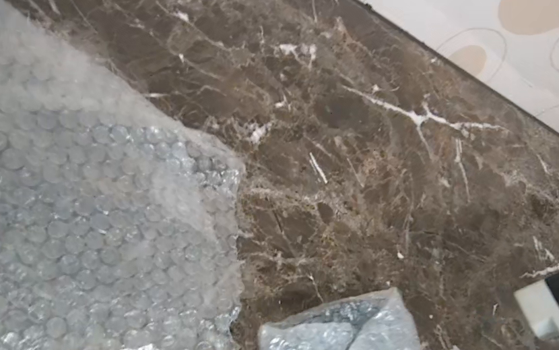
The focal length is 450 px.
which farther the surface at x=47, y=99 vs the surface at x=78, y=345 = surface at x=47, y=99
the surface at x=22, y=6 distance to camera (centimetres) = 28
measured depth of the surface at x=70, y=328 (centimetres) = 22
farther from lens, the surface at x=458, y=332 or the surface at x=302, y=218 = surface at x=458, y=332
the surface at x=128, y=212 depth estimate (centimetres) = 26
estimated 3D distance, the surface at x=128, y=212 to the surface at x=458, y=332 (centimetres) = 31
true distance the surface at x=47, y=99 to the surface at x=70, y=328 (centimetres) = 12
